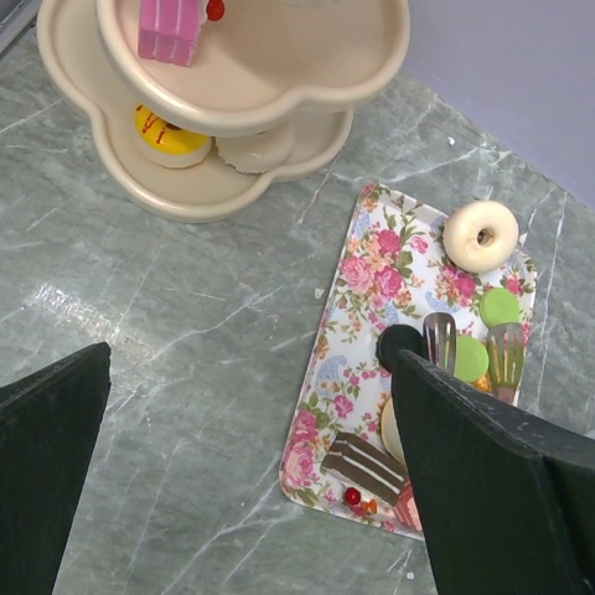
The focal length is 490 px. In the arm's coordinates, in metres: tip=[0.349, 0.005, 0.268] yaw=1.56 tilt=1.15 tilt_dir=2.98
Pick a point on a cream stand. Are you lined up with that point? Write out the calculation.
Cream stand: pixel (368, 62)
Spot straight below the gripper: (157, 393)
Offset right in the picture ≈ 0.112 m
Offset up in the picture ≈ 0.223 m
Picture right, in the arm's axes = (cos(yaw), sin(yaw)) = (cos(1.56), sin(1.56)) = (0.011, 1.000)
Picture up, in the arm's axes = (-sin(yaw), cos(yaw)) = (-1.000, 0.011)
Move = offset right · picture right + offset up · picture up = 0.112 · (0.011, 1.000) + 0.223 · (-1.000, 0.011) = (-0.222, 0.114) m
New position = tip + move = (0.349, 0.005) + (-0.222, 0.114) = (0.127, 0.119) m
Distance to move = √((-0.222)² + 0.114²) = 0.250 m
Lined up (within 0.02 m)? 0.250 ≥ 0.02, so no
